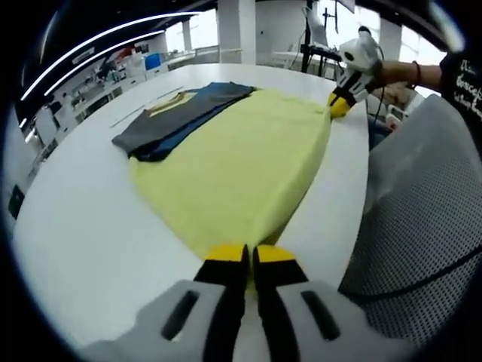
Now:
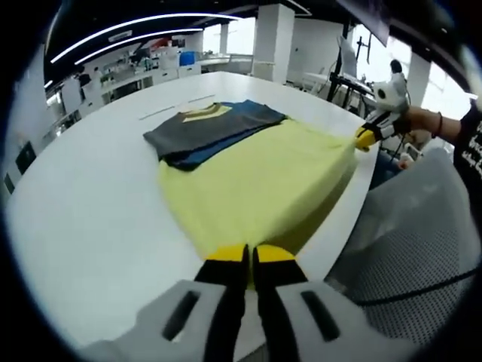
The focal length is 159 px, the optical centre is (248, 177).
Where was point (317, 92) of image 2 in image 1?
[289, 68]
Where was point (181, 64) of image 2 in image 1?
[147, 68]
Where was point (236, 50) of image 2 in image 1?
[201, 45]
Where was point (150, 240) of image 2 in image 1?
[129, 251]
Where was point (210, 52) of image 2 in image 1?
[175, 51]
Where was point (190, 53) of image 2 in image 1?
[155, 56]
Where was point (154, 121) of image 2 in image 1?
[123, 124]
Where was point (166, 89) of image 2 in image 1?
[134, 93]
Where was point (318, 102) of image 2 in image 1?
[292, 74]
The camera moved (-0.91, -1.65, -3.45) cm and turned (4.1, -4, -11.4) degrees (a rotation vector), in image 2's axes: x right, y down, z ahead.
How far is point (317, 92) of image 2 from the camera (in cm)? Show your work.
Same point in image 1: (289, 68)
Lens distortion: too large to triangulate
Depth by eye: about 211.1 cm
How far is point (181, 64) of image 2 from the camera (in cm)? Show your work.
Same point in image 1: (147, 68)
Lens distortion: too large to triangulate
Depth by eye: about 195.5 cm
